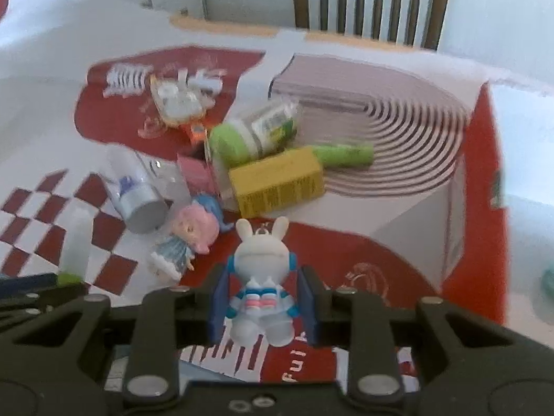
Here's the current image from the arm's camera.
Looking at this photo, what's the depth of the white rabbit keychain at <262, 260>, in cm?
14.3 cm
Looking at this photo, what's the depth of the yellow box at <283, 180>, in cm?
30.2 cm
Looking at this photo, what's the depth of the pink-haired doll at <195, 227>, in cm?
28.3 cm
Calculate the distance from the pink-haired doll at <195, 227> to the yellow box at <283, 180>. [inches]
3.0 in
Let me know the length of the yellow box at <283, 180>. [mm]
72 mm
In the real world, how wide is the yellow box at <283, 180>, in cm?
4.2 cm
